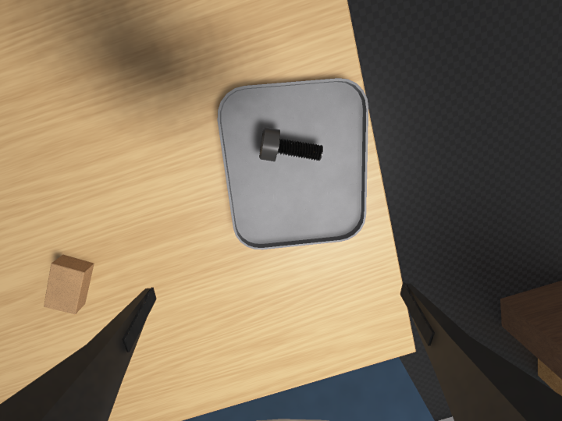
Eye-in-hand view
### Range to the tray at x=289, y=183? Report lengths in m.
Roughly 0.377 m

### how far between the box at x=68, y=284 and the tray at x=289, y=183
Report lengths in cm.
Roughly 32.2 cm

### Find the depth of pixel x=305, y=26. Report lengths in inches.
Roughly 12.7 in

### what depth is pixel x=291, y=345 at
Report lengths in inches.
Roughly 18.5 in

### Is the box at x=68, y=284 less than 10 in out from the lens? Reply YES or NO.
NO

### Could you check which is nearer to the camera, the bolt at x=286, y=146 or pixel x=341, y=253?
The bolt at x=286, y=146

